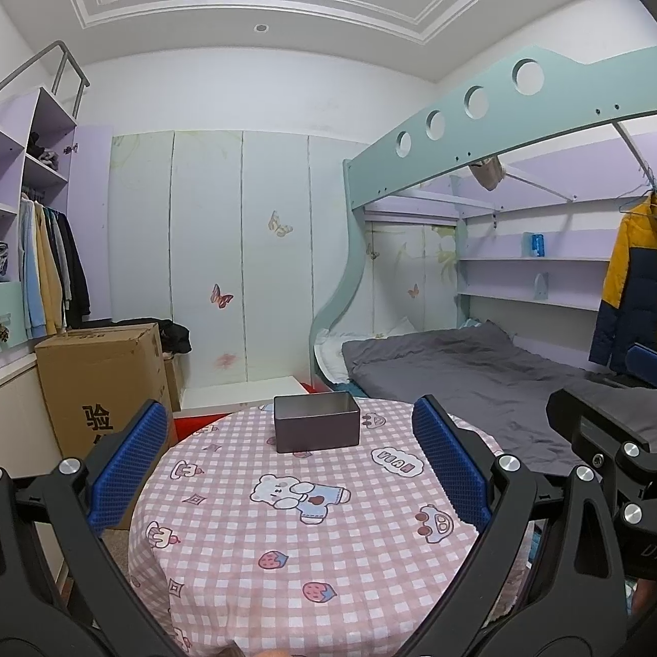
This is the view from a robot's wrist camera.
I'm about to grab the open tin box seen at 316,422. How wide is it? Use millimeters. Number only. 140
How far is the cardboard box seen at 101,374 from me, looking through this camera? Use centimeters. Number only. 87.8
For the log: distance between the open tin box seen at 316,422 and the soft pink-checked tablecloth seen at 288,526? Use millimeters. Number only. 191
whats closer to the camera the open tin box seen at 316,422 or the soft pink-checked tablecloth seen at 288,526 soft pink-checked tablecloth
